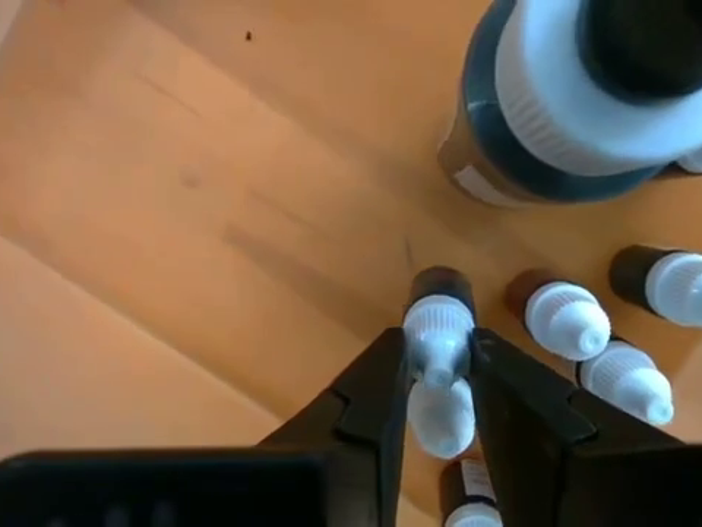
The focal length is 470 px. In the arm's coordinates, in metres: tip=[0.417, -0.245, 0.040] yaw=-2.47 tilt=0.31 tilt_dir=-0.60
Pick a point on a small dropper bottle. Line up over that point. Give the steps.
Small dropper bottle: pixel (436, 325)
Going straight down, the gripper lands at: (442, 344)
Gap right in the picture ≈ -0.002 m
Gap up in the picture ≈ 0.004 m
Picture right, in the arm's axes = (cos(yaw), sin(yaw)) = (cos(-2.47), sin(-2.47)) = (-0.783, -0.622)
Picture up, in the arm's axes = (-sin(yaw), cos(yaw)) = (0.622, -0.783)
Move = gap right × picture right + gap up × picture up = -0.002 × (-0.783, -0.622) + 0.004 × (0.622, -0.783) = (0.004, -0.002) m
Target = tip + move = (0.417, -0.245) + (0.004, -0.002) = (0.421, -0.247) m
Length of the move = √(0.004² + (-0.002)²) = 0.004 m
Lined up already (within 0.02 m)? 0.004 < 0.02, so yes
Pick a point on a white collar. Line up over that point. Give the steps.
White collar: pixel (565, 116)
Going straight down, the gripper lands at: (442, 344)
Gap right in the picture ≈ 0.013 m
Gap up in the picture ≈ 0.038 m
Picture right, in the arm's axes = (cos(yaw), sin(yaw)) = (cos(-2.47), sin(-2.47)) = (-0.783, -0.622)
Picture up, in the arm's axes = (-sin(yaw), cos(yaw)) = (0.622, -0.783)
Move = gap right × picture right + gap up × picture up = 0.013 × (-0.783, -0.622) + 0.038 × (0.622, -0.783) = (0.013, -0.038) m
Target = tip + move = (0.417, -0.245) + (0.013, -0.038) = (0.430, -0.283) m
Length of the move = √(0.013² + (-0.038)²) = 0.040 m
Lined up already (within 0.02 m)? 0.040 ≥ 0.02, so no
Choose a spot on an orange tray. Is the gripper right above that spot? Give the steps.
Orange tray: pixel (110, 174)
Going straight down, the gripper lands at: (442, 344)
Gap right in the picture ≈ -0.106 m
Gap up in the picture ≈ 0.043 m
Picture right, in the arm's axes = (cos(yaw), sin(yaw)) = (cos(-2.47), sin(-2.47)) = (-0.783, -0.622)
Picture up, in the arm's axes = (-sin(yaw), cos(yaw)) = (0.622, -0.783)
Move = gap right × picture right + gap up × picture up = -0.106 × (-0.783, -0.622) + 0.043 × (0.622, -0.783) = (0.110, 0.032) m
Target = tip + move = (0.417, -0.245) + (0.110, 0.032) = (0.527, -0.213) m
Length of the move = √(0.110² + 0.032²) = 0.115 m
Lined up (within 0.02 m)? 0.115 ≥ 0.02, so no
